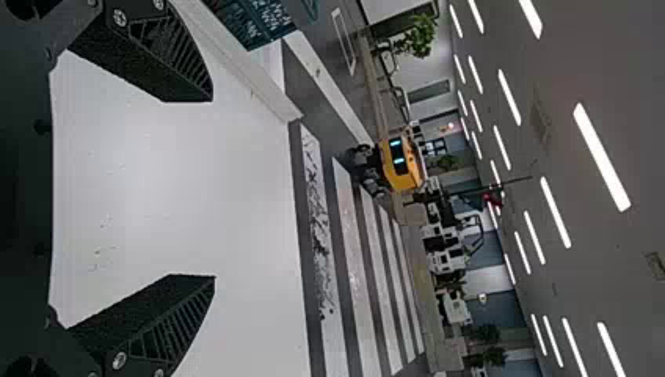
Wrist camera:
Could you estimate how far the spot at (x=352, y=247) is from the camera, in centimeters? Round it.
348
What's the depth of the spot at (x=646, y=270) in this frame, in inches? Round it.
133
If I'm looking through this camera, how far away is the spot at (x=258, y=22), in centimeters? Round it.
57
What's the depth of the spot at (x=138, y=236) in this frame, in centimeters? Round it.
34
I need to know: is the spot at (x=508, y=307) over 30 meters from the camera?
no
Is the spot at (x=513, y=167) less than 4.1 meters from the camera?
no
